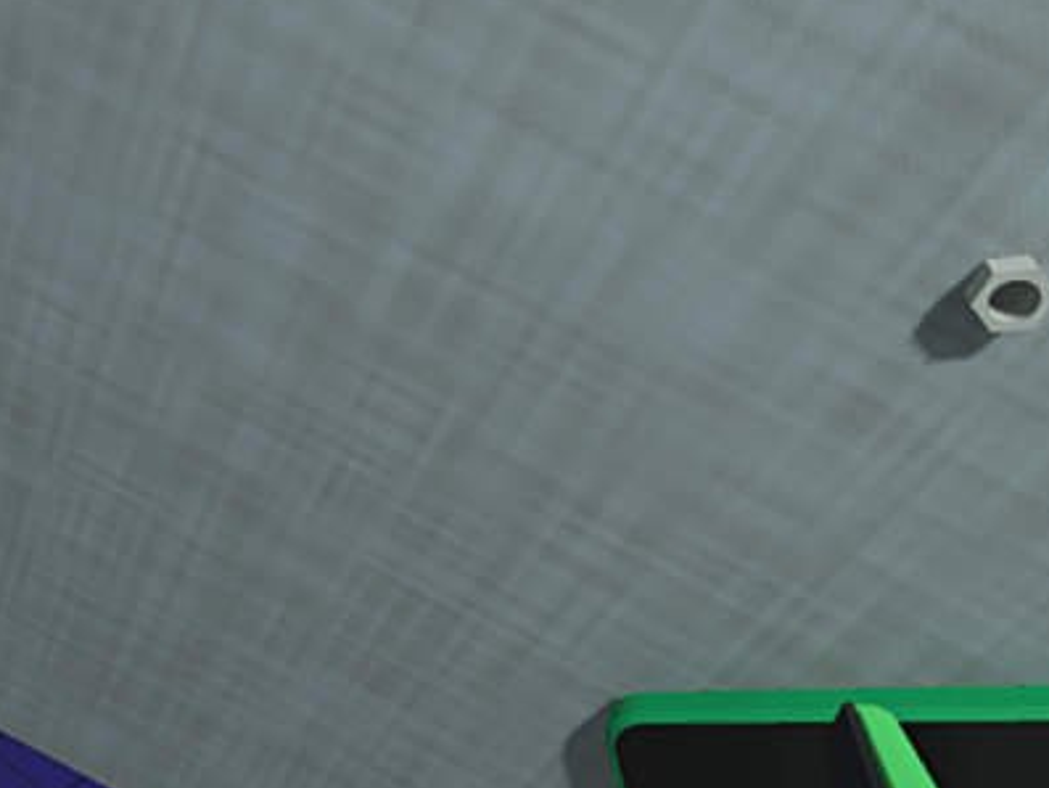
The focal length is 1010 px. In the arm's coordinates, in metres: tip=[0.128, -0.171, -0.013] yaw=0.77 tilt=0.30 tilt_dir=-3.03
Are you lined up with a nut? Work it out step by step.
Nut: pixel (1018, 313)
Where the gripper would land: (503, 409)
Error right in the picture ≈ 0.076 m
Error up in the picture ≈ 0.031 m
Picture right, in the arm's axes = (cos(yaw), sin(yaw)) = (cos(0.77), sin(0.77)) = (0.718, 0.696)
Picture up, in the arm's axes = (-sin(yaw), cos(yaw)) = (-0.696, 0.718)
Move = error right × picture right + error up × picture up = 0.076 × (0.718, 0.696) + 0.031 × (-0.696, 0.718) = (0.033, 0.075) m
Goal = tip + move = (0.128, -0.171) + (0.033, 0.075) = (0.161, -0.096) m
Distance to move = √(0.033² + 0.075²) = 0.082 m
Lined up (within 0.02 m)? 0.082 ≥ 0.02, so no
